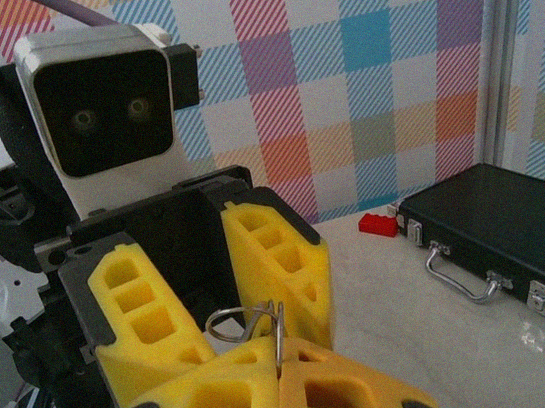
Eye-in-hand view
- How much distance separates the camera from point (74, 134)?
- Approx. 13.2 cm
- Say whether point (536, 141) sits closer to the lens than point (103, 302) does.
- No
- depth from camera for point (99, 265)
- Approx. 12.2 cm
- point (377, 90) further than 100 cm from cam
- No
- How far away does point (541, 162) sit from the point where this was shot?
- Approx. 70.0 cm
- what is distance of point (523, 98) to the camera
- Approx. 70.5 cm
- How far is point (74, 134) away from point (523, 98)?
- Approx. 79.5 cm
